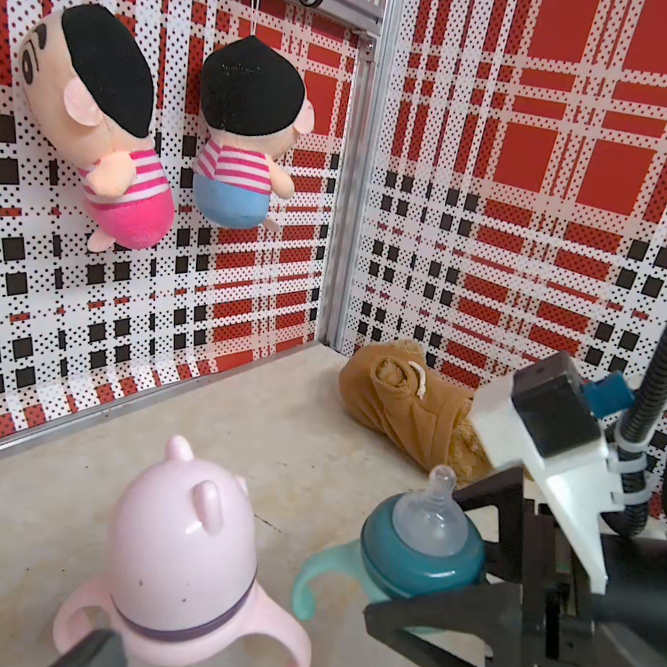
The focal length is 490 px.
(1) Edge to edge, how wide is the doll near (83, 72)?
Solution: Around 8.3 cm, I'd say.
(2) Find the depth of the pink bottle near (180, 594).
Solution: Roughly 20.6 cm.
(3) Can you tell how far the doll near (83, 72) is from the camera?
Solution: The camera is 35.6 cm from the doll near (83, 72).
